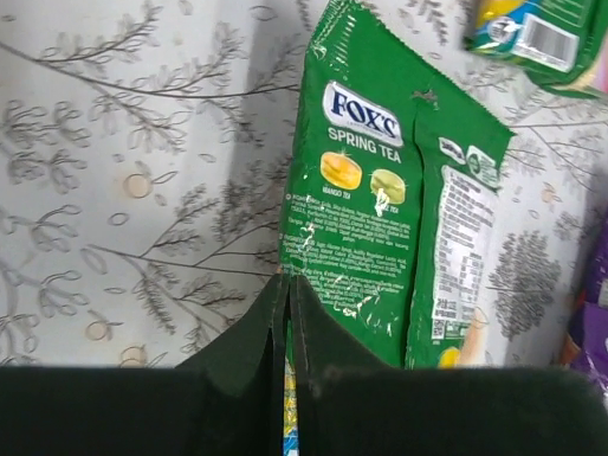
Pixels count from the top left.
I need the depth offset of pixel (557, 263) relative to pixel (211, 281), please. 3.7 in
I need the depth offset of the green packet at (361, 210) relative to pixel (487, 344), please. -3.8 in
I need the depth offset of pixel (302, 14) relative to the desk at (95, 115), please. 1.1 in
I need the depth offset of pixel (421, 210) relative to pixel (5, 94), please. 1.4 in
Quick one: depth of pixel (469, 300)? 8.2 in
